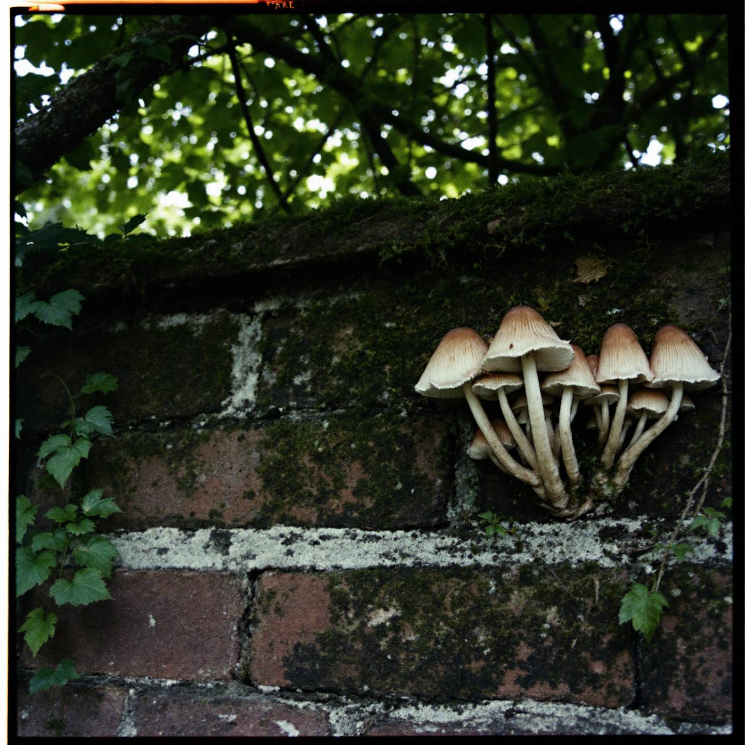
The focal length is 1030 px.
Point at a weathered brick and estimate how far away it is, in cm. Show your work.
Pixel: (278, 475)
Edges: (33, 499), (450, 469)
Span in the image = sqrt((450 - 33)^2 + (499 - 469)^2) = 418 px
Real span ≈ 25.0 cm
Distance from the camera = focal length * real span / span in the image = 1030 * 25.0 / 418 = 61.6 cm
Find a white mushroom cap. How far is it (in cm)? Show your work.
Pixel: (526, 340)
Edges: (492, 341), (570, 347)
Span in the image = sqrt((570 - 492)^2 + (347 - 341)^2) = 78 px
Real span ≈ 4.1 cm
Distance from the camera = focal length * real span / span in the image = 1030 * 4.1 / 78 = 54.1 cm
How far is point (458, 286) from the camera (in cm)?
61.6
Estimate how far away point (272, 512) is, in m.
0.611
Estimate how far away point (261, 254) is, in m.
0.647
